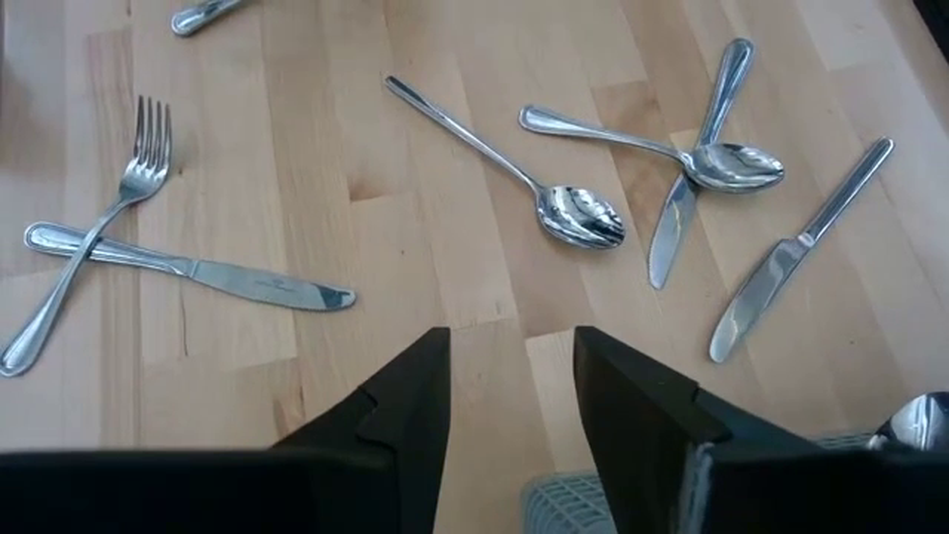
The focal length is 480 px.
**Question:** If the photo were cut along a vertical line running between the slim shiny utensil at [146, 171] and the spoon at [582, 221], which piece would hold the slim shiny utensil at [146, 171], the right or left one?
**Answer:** left

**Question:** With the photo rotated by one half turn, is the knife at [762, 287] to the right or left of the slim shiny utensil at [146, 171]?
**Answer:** left

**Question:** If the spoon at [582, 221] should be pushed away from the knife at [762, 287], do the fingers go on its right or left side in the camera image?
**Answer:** right

